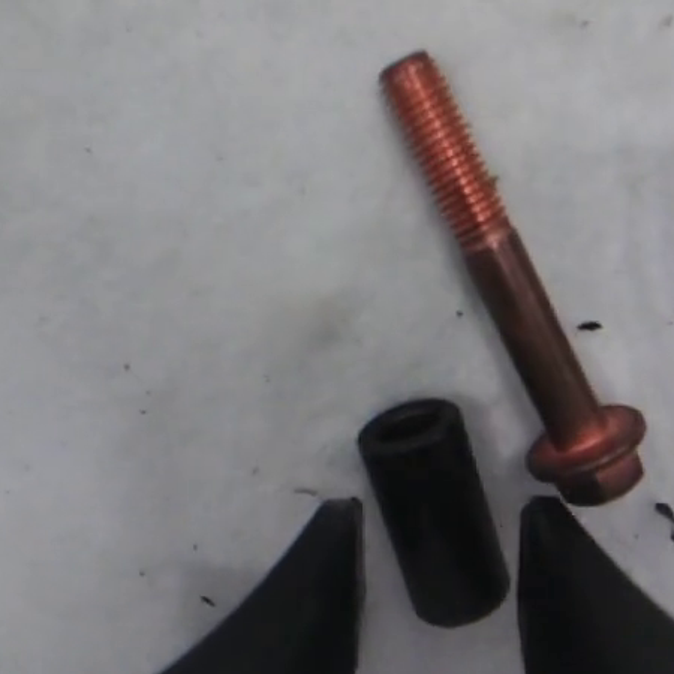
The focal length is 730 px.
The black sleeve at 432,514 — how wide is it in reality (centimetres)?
1.7

